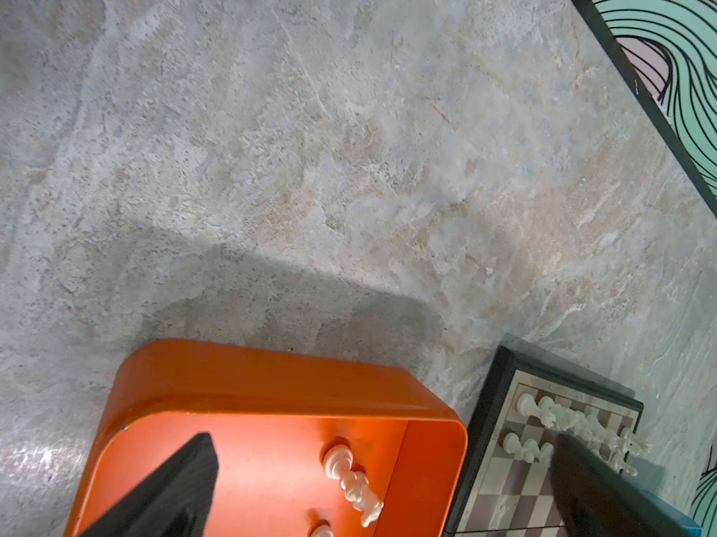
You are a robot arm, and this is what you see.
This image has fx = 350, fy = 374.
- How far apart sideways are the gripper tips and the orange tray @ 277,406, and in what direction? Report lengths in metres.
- 0.043 m to the left
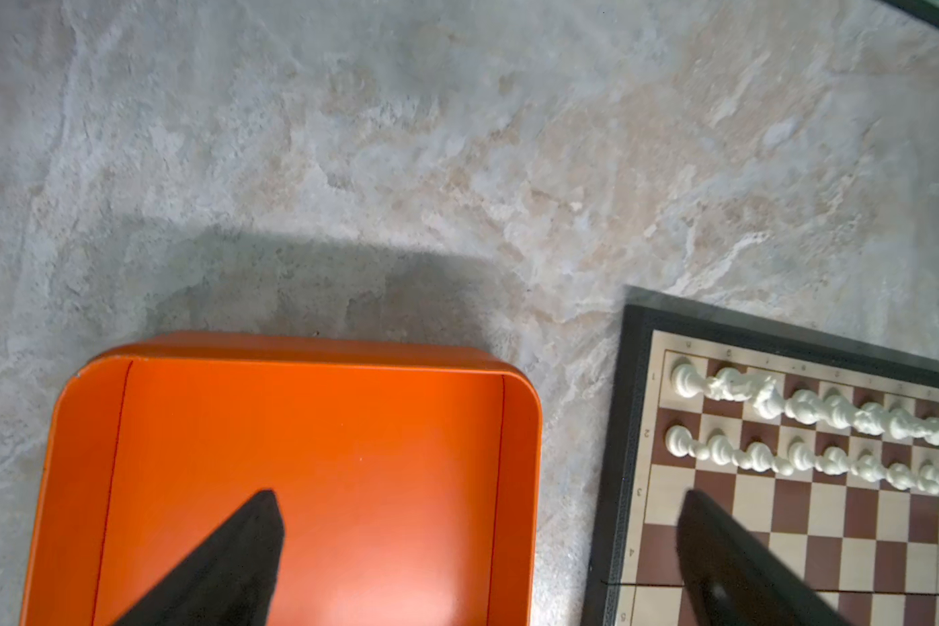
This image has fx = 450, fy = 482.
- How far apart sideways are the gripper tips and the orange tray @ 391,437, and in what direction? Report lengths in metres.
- 0.044 m to the left
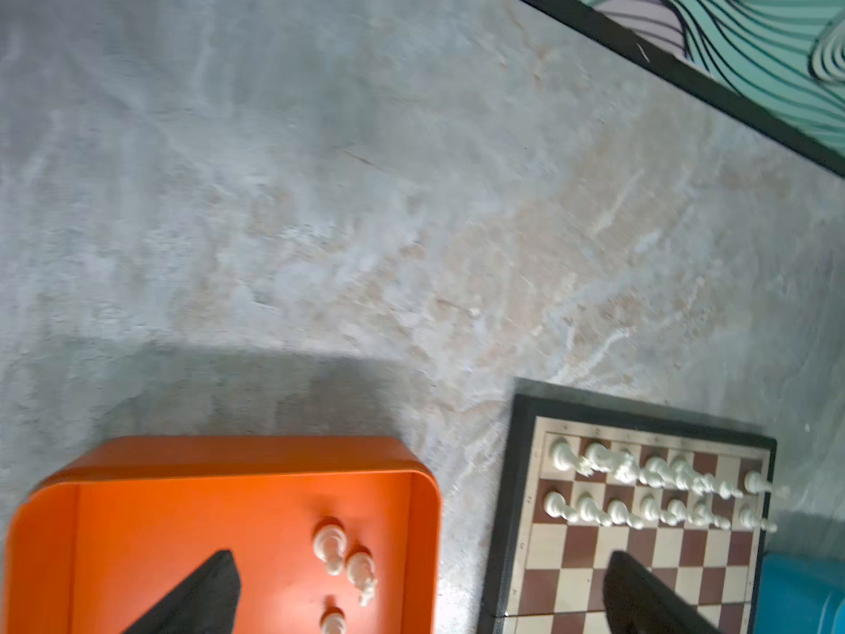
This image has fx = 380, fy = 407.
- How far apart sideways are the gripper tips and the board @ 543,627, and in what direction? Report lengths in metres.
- 0.093 m to the right
